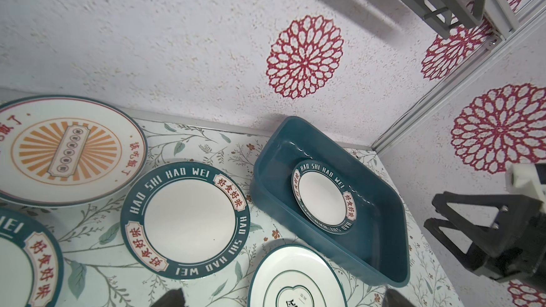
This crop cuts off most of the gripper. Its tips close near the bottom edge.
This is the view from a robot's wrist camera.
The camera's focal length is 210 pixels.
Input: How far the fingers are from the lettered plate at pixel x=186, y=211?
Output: Approx. 0.282 m.
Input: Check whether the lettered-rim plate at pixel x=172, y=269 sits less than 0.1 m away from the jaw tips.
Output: No.
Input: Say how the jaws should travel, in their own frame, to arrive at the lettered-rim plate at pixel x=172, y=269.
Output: Left 0.141 m, down 0.132 m, forward 0.137 m.
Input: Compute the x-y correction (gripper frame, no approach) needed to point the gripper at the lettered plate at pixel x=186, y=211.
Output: Left 0.148 m, down 0.102 m.
